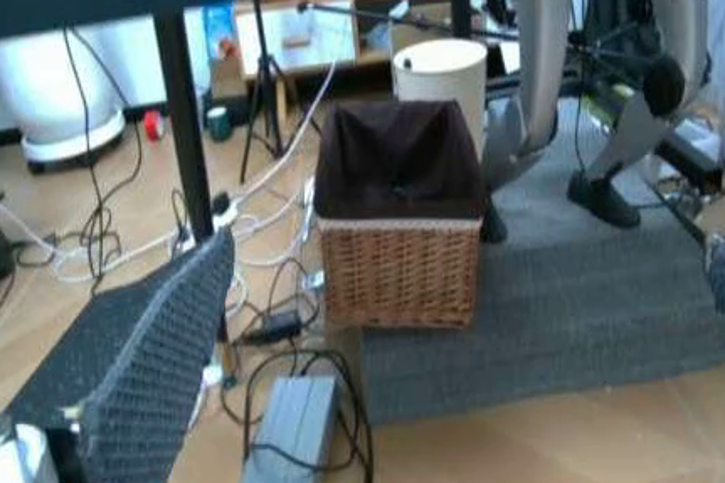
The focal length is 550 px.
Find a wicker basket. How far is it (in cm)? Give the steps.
Location: (401, 238)
Edges: (325, 273), (476, 273)
Apparent span = 476 - 325 = 151 px
True span ≈ 29.1 cm
Distance from the camera = focal length * true span / apparent span = 550 * 29.1 / 151 = 106.0 cm
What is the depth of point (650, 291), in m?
1.123
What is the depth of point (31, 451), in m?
0.064
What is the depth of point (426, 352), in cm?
105.8
